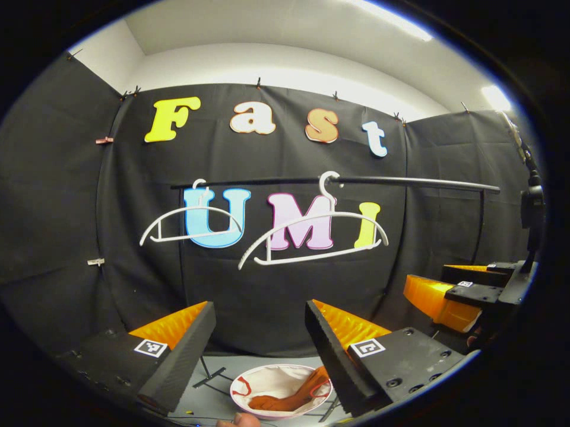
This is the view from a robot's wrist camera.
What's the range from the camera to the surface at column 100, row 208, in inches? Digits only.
24.2
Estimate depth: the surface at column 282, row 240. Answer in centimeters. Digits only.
87.3
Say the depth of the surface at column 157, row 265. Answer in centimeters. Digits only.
76.3
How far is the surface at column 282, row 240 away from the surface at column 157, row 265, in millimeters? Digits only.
656
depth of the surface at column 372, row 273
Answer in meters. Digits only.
1.004
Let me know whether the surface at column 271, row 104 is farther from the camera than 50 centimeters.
Yes
